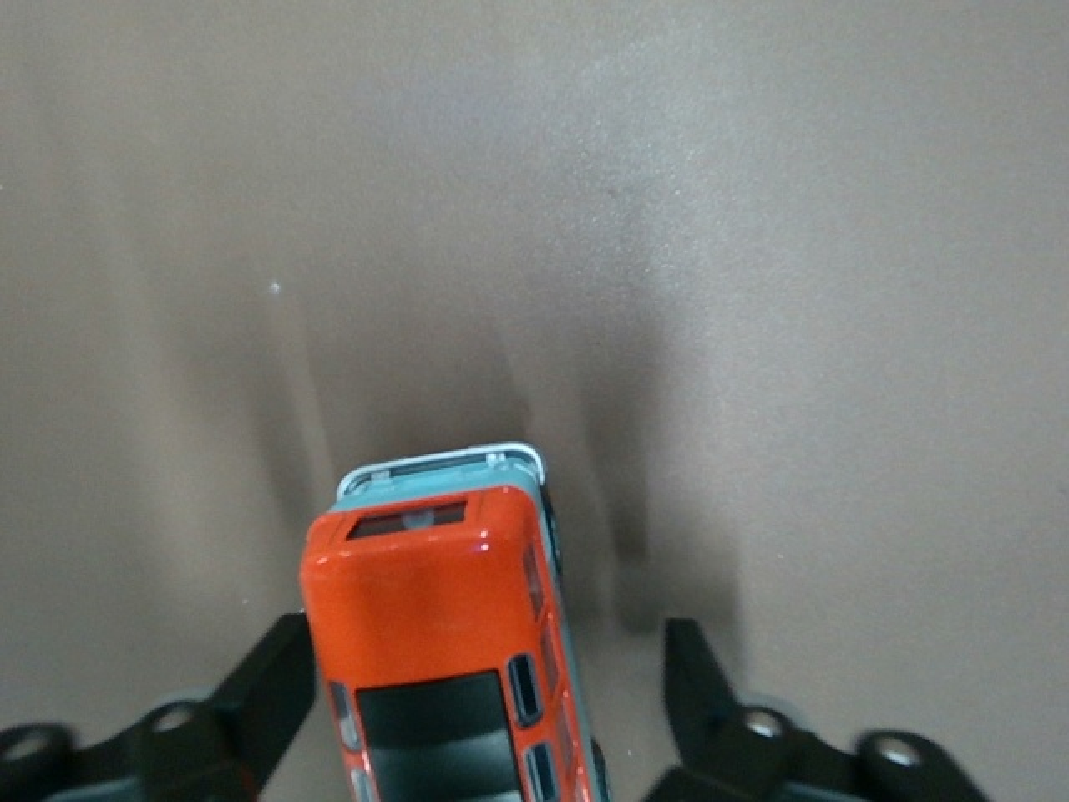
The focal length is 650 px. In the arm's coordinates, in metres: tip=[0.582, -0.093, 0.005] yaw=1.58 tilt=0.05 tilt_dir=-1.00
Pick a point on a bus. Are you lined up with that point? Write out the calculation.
Bus: at (440, 635)
Where the gripper would land: (496, 638)
Offset right in the picture ≈ -0.006 m
Offset up in the picture ≈ 0.025 m
Picture right, in the arm's axes = (cos(yaw), sin(yaw)) = (cos(1.58), sin(1.58)) = (-0.009, 1.000)
Picture up, in the arm's axes = (-sin(yaw), cos(yaw)) = (-1.000, -0.009)
Move = offset right × picture right + offset up × picture up = -0.006 × (-0.009, 1.000) + 0.025 × (-1.000, -0.009) = (-0.025, -0.006) m
Goal = tip + move = (0.582, -0.093) + (-0.025, -0.006) = (0.557, -0.099) m
Distance to move = √((-0.025)² + (-0.006)²) = 0.026 m
Lined up (within 0.02 m)? 0.026 ≥ 0.02, so no
